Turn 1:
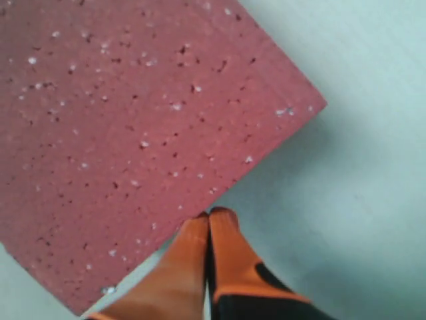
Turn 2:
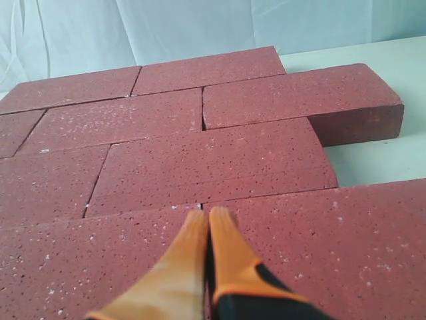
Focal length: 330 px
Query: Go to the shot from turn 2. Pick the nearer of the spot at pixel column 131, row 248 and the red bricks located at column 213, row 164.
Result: The spot at pixel column 131, row 248 sits closer.
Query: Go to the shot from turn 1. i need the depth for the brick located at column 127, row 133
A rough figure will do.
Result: That's 105mm.
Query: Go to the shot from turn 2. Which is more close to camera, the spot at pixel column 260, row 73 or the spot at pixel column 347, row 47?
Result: The closer one is the spot at pixel column 260, row 73.
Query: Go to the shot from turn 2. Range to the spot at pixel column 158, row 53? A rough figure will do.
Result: Looks like 680mm.
